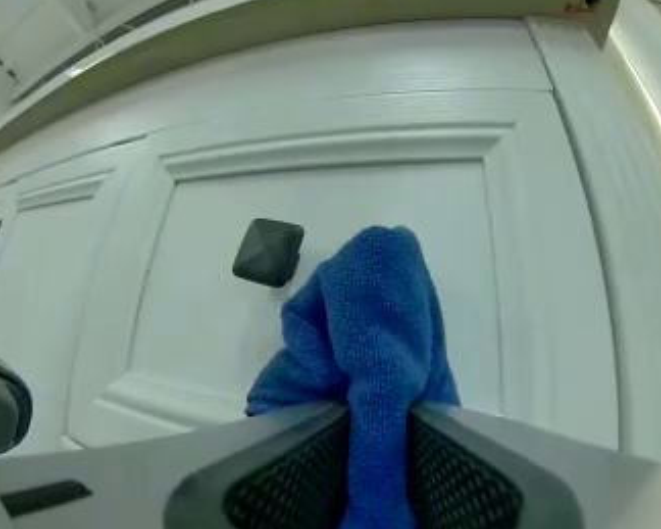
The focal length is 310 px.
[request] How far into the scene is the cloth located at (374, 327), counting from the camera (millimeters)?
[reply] It's about 104 millimeters away.
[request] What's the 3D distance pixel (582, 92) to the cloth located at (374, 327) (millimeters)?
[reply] 186 millimeters or so.
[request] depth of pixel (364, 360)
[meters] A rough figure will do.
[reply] 0.10 meters, roughly.
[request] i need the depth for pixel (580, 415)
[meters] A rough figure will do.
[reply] Looks like 0.09 meters.
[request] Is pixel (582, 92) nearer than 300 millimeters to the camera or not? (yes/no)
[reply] yes
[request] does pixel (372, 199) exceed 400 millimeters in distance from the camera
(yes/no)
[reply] no
